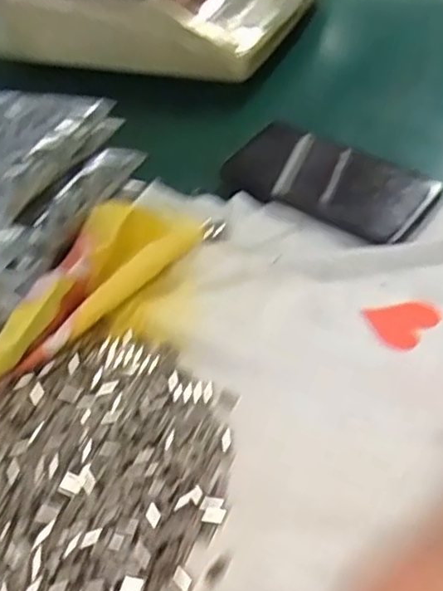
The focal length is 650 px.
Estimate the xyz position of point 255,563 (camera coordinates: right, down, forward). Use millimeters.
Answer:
(17, 129, 308)

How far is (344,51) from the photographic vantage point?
864 millimetres

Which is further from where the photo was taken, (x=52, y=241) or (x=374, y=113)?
(x=374, y=113)

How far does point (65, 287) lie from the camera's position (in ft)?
1.33

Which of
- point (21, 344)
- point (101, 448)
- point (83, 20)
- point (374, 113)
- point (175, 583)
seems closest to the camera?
point (175, 583)

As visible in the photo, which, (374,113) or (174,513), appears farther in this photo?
(374,113)

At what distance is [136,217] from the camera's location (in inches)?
17.77

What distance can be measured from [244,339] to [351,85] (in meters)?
0.62

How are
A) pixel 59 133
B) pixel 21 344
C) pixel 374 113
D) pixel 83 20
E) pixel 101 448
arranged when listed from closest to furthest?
1. pixel 101 448
2. pixel 21 344
3. pixel 59 133
4. pixel 83 20
5. pixel 374 113

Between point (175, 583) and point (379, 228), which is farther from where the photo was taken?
point (379, 228)

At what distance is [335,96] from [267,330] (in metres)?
0.62

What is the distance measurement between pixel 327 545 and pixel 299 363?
112mm

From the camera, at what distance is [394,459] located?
1.112 ft

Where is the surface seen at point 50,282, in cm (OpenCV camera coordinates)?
(-10.8, -0.8, 41.0)

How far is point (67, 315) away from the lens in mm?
408

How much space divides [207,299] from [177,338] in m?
0.04

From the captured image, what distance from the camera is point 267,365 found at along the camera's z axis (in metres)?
0.39

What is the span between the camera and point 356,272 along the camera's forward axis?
43.4cm

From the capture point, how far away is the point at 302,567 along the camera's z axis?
0.30m

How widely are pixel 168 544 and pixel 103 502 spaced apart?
4.0 centimetres

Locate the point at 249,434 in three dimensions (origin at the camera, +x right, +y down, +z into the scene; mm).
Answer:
(16, 78, 360)

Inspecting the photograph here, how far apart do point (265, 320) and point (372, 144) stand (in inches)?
25.35

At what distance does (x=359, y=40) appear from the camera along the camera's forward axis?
838mm
